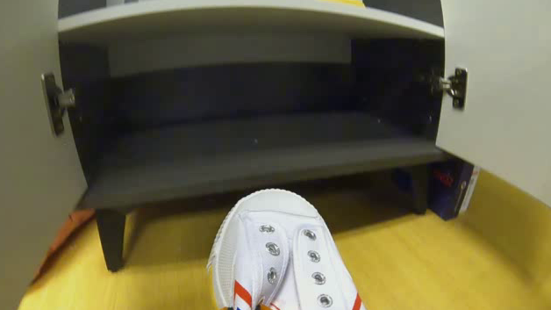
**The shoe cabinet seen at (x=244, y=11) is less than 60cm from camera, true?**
yes

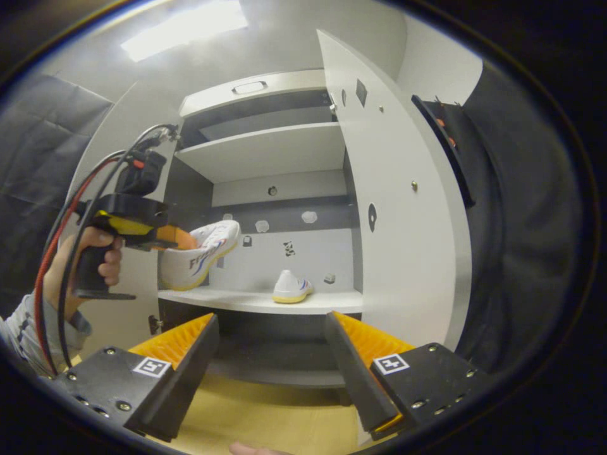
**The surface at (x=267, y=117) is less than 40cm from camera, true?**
no

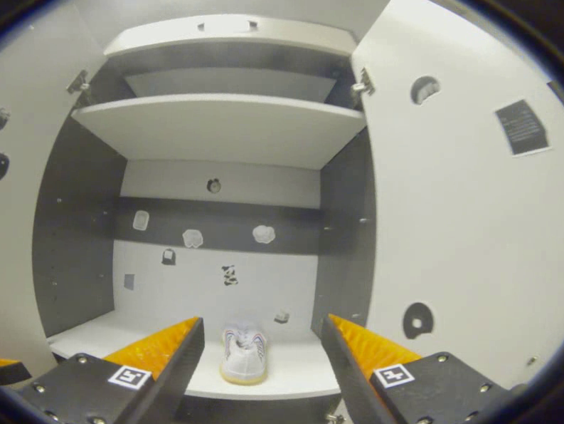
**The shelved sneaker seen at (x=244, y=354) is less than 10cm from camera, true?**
no

